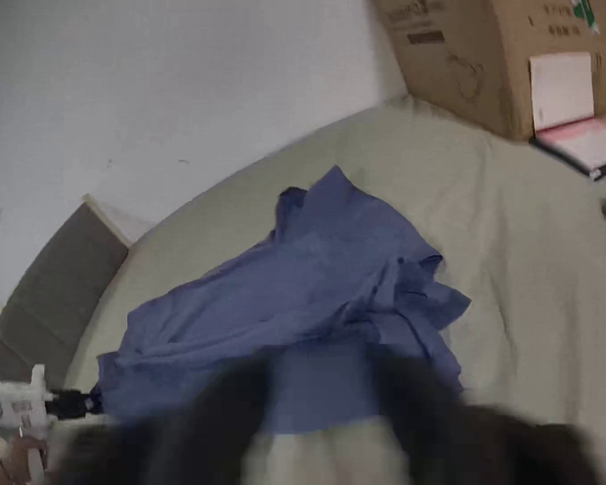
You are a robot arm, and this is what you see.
**Question:** Can you tell me whether the point at (169, 232) or the point at (223, 73) is closer to the camera?
**Answer:** point at (223, 73)

**Question:** I'd like the distance from the camera to the point at (371, 191). Answer in inches. Roughly is fine. Digits only.
**Answer:** 17

**Question:** What's the depth to the point at (318, 135), in inches? Roughly is fine. Digits only.
**Answer:** 33

**Question:** How much distance separates the camera from the point at (423, 80), in inches? Roughly is fine. Digits only.
**Answer:** 24

